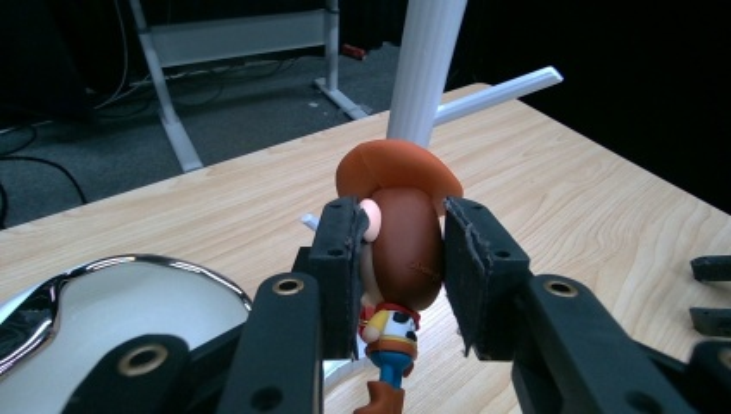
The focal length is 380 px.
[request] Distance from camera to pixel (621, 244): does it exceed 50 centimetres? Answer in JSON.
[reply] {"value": false}
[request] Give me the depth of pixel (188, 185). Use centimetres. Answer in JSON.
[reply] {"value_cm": 38.9}
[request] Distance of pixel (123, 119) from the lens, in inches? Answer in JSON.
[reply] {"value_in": 63.4}
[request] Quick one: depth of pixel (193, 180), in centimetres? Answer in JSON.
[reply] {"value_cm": 39.5}
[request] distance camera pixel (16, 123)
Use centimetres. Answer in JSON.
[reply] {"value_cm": 149.3}
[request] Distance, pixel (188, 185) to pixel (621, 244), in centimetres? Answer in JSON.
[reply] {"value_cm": 45.1}
